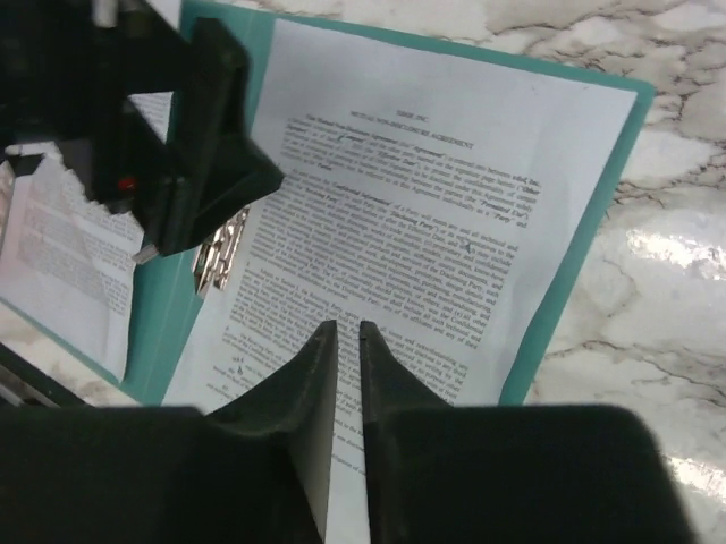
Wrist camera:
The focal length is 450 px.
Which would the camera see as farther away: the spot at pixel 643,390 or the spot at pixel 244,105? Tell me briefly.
The spot at pixel 643,390, by depth.
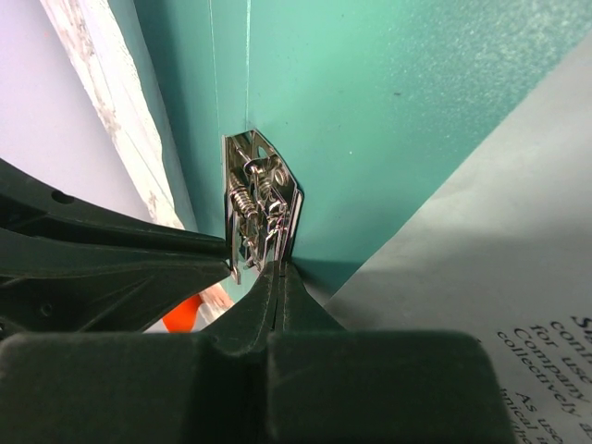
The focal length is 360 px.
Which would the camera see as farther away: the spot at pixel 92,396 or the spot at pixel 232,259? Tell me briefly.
The spot at pixel 232,259, by depth.
